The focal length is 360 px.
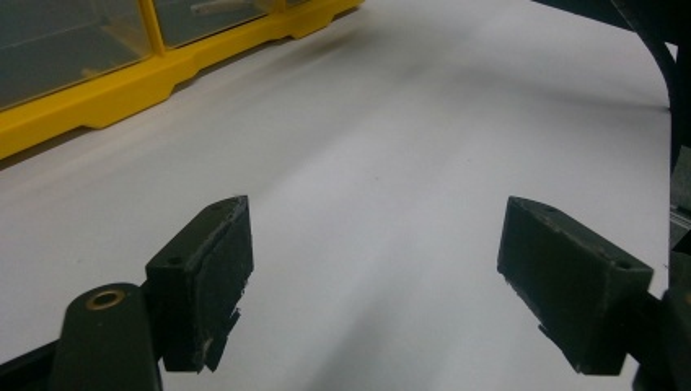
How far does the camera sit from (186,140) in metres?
0.231

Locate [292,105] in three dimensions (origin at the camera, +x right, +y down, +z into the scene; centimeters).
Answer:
(-4.1, -6.9, 27.0)

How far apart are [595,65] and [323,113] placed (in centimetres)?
32.1

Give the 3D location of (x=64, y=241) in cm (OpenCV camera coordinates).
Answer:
(-14.0, 2.3, 17.5)

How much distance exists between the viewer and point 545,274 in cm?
8.2

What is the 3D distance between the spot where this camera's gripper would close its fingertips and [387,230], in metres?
0.093

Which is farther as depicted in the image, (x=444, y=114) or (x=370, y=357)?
(x=444, y=114)

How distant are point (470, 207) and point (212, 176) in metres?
0.161

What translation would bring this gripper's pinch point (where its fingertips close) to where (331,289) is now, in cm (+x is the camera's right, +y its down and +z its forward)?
(-1.7, 3.9, 6.3)

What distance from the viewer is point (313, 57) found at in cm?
31.9

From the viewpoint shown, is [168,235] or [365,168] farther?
[365,168]

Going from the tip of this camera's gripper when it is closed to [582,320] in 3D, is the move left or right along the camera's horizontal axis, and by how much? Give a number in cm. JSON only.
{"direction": "right", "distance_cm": 3.9}

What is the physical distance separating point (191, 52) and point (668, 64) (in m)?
0.397

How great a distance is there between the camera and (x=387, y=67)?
12.76 inches

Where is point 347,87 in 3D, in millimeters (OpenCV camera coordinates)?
(2, -91, 295)

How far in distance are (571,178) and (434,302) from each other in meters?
0.157

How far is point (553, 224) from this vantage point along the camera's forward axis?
0.081 metres

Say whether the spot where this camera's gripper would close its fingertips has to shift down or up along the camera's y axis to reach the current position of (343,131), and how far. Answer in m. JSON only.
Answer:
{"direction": "up", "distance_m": 0.054}

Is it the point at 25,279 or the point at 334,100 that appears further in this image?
the point at 334,100

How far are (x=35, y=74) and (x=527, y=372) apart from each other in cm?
30.1

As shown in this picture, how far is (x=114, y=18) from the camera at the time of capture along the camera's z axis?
0.716ft

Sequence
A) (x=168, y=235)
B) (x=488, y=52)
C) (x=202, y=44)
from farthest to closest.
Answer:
(x=488, y=52) → (x=202, y=44) → (x=168, y=235)

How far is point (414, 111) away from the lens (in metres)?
0.284

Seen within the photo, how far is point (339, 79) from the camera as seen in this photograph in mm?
302

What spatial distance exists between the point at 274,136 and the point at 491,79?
220mm

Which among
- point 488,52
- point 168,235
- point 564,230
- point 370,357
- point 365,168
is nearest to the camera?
point 564,230

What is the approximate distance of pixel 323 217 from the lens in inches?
8.07
